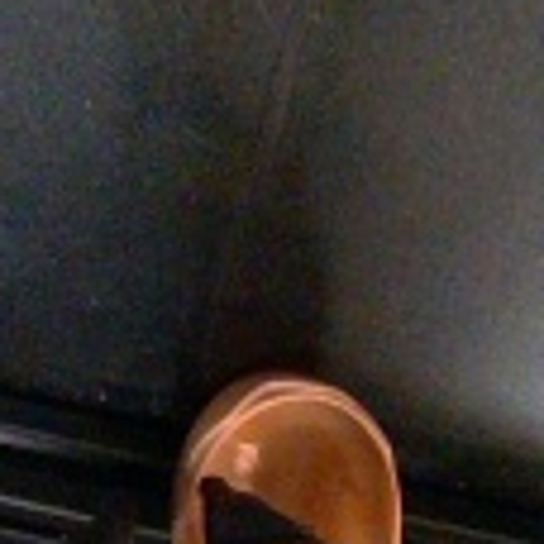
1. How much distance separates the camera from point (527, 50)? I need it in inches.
3.8 inches
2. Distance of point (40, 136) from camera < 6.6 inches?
yes
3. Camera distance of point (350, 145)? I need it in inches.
4.3 inches
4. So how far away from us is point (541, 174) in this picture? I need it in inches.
4.3 inches
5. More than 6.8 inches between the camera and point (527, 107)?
no
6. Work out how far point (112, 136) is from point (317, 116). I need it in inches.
1.1 inches
